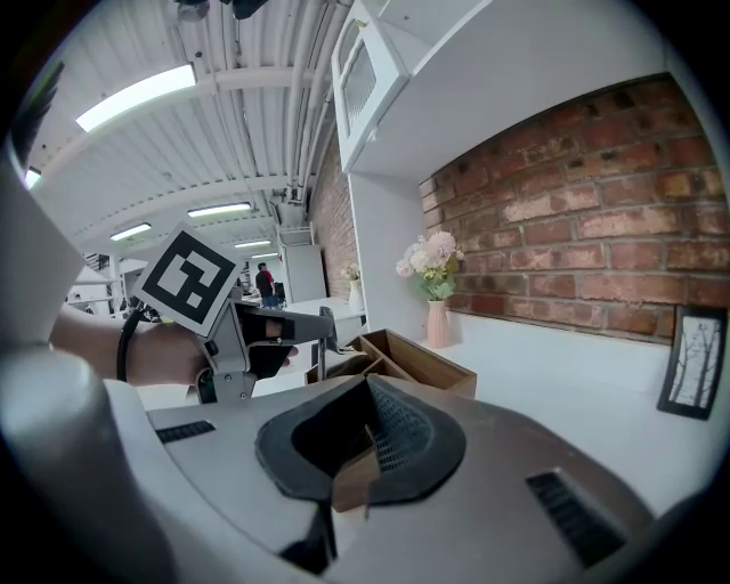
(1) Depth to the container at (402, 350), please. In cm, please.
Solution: 27.0 centimeters
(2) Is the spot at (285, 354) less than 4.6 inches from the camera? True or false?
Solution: false
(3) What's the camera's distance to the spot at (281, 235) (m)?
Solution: 2.830 meters
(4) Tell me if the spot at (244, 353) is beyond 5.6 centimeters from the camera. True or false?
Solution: true
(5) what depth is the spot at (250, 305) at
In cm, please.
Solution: 12.7 centimeters
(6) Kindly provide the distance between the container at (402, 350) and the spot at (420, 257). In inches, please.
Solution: 7.4 inches
